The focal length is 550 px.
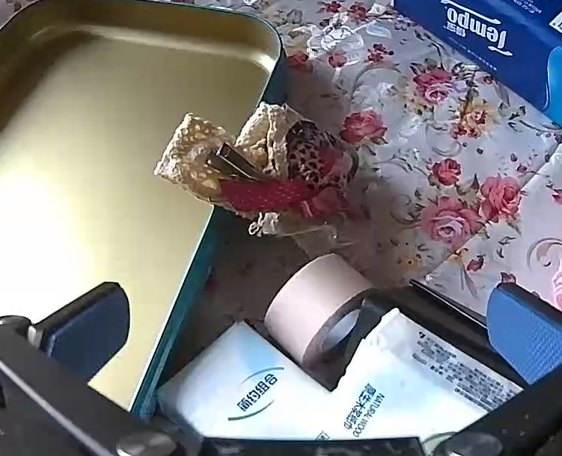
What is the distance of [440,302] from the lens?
0.783 feet

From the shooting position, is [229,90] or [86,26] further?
[86,26]

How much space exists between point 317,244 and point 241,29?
142mm

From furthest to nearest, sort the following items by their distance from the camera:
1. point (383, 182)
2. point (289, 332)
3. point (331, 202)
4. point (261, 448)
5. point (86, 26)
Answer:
point (86, 26), point (383, 182), point (331, 202), point (289, 332), point (261, 448)

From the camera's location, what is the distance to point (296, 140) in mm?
256

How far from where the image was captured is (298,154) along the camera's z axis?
0.838 ft

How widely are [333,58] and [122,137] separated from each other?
5.44 inches

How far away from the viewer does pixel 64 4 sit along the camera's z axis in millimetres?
356

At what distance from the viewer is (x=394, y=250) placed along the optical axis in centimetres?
28.1

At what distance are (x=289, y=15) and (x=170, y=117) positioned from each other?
4.37 inches

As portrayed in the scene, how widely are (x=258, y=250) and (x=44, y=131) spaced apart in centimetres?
15.7

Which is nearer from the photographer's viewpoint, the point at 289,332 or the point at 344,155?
the point at 289,332

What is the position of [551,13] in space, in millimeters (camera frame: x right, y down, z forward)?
(142, -110, 253)

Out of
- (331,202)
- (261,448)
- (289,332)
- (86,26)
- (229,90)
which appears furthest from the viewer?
(86,26)

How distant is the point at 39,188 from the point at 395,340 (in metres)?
0.22

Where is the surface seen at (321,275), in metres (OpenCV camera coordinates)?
(0.017, 0.020, 0.236)

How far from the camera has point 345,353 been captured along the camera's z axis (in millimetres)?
225

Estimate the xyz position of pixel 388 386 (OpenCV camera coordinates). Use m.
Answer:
(0.035, 0.053, 0.179)

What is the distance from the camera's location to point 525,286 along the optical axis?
26.2cm

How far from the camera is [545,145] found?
286mm

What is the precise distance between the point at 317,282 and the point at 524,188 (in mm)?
131

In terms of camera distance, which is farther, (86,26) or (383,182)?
(86,26)

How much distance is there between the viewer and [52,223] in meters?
0.29
